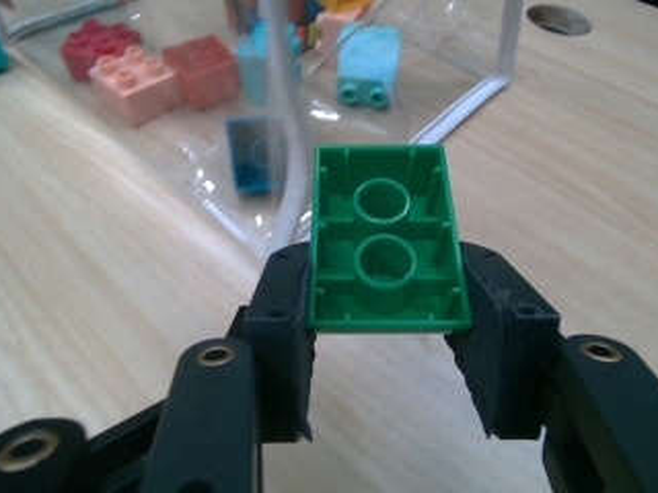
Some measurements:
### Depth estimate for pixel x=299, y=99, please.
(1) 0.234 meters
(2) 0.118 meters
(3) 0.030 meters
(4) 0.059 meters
2

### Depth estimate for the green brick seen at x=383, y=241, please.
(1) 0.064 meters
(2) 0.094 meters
2

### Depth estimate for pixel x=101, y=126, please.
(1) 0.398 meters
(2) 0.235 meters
2

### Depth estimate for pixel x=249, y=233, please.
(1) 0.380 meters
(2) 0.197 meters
2

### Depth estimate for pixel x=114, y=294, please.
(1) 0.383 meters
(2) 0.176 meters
2

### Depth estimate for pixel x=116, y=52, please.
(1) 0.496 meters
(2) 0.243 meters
2

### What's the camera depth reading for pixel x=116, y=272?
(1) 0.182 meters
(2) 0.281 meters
1

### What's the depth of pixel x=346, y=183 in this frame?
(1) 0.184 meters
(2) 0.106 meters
2

